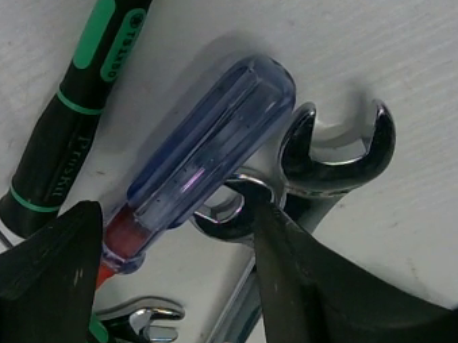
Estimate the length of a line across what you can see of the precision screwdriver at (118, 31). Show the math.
Actual size ≈ 1.2 cm
Endpoints: (89, 17), (135, 39)
Apparent size = √((135 − 89)² + (39 − 17)²) = 51 px
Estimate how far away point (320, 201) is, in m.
0.163
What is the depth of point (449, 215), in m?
0.187
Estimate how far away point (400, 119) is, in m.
0.160
